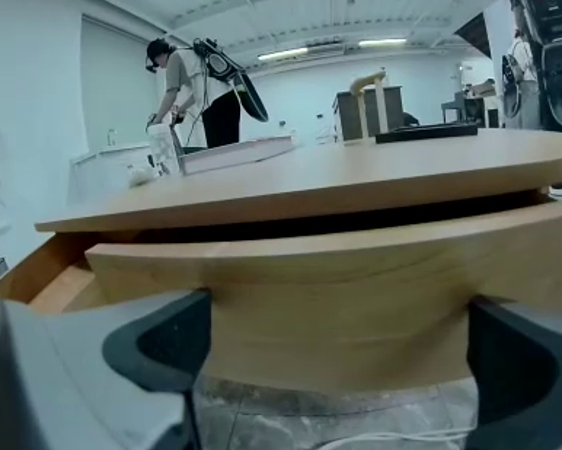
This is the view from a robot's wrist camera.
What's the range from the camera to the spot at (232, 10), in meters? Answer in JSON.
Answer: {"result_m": 2.563}
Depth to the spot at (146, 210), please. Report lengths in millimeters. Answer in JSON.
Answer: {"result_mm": 162}
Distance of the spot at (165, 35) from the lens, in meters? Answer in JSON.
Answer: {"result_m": 2.892}
